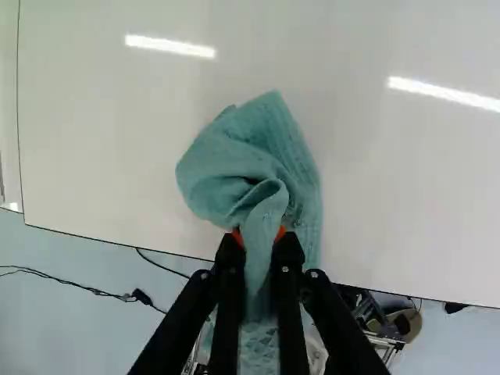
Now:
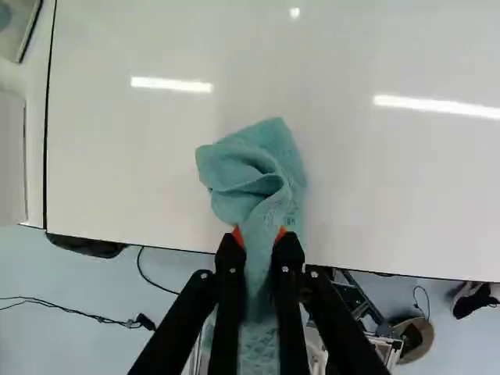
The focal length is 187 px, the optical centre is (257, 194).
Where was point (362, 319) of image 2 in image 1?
[364, 316]
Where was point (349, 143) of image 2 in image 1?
[415, 141]
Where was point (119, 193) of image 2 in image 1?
[110, 183]
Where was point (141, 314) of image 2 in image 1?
[137, 289]
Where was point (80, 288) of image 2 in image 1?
[75, 261]
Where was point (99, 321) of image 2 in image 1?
[95, 293]
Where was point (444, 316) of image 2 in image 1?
[435, 310]
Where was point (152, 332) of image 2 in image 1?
[148, 306]
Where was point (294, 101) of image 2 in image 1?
[351, 76]
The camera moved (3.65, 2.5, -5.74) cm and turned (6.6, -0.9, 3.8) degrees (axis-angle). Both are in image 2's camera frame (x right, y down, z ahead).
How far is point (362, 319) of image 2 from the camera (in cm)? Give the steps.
Match in image 1: (364, 316)
Lens distortion: small
Corrected for the turn = (364, 316) rotated by (-6.6, 0.9, -3.8) degrees = (387, 342)
Shift in x = 387 − 362 = 25 px
Pixels from centre = 387 − 257 = 130 px
Depth = (focal length × move right − pixels from centre × move ahead) / shift = (187 × 3.65 − 130 × (-5.74)) / 25 = (682.55 − (-746.2)) / 25 = 1428.75 / 25 = 57.1 cm
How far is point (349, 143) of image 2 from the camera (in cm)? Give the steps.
Match in image 1: (415, 141)
Lens distortion: small
Corrected for the turn = (415, 141) rotated by (-6.6, 0.9, -3.8) degrees = (412, 153)
Shift in x = 412 − 349 = 63 px
Pixels from centre = 412 − 257 = 155 px
Depth = (focal length × move right − pixels from centre × move ahead) / shift = (187 × 3.65 − 155 × (-5.74)) / 63 = (682.55 − (-889.7)) / 63 = 1572.25 / 63 = 25.0 cm
